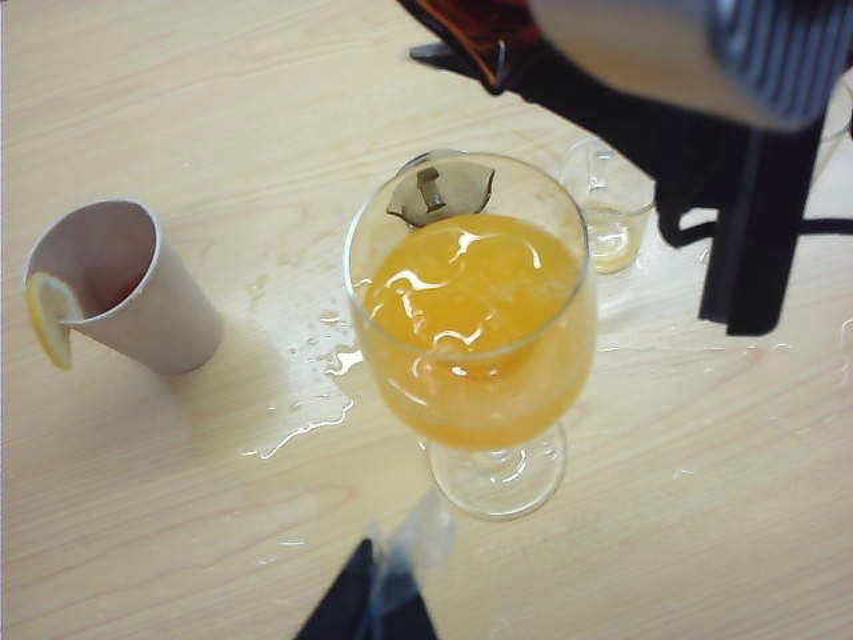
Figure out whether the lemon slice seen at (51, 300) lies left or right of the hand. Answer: left
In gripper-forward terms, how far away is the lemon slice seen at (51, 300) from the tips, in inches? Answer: 7.6 inches
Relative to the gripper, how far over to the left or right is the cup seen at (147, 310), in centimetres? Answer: 14.2 centimetres left
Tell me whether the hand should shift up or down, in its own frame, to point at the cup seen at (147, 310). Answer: down
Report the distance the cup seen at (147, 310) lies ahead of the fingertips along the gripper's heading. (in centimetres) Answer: 20.9 centimetres
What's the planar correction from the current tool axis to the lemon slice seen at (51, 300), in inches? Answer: 7.0 inches left; 2.1 inches down
